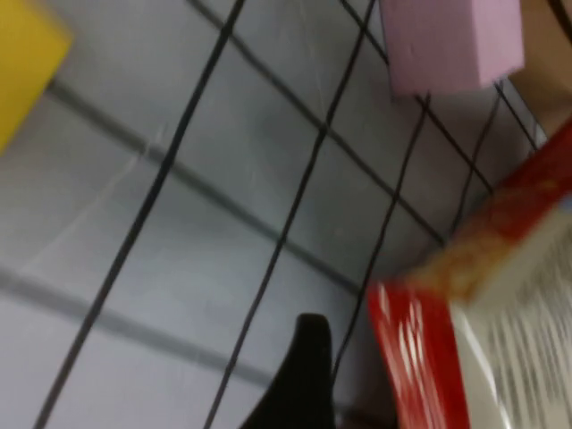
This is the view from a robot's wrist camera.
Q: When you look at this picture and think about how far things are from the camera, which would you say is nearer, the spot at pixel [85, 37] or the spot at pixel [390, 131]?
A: the spot at pixel [85, 37]
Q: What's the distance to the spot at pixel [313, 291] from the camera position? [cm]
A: 19.4 centimetres
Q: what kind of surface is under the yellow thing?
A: a pale surface with dark crossing lines
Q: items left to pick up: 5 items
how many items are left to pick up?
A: there are 5 items left to pick up.
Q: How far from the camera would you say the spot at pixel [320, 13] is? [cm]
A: 19.0 centimetres
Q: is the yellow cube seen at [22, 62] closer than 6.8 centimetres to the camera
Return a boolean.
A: false
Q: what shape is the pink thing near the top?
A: it's boxy, like a block with flat sides.
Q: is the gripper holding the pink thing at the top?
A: no, the pink thing isn't being held by the gripper.
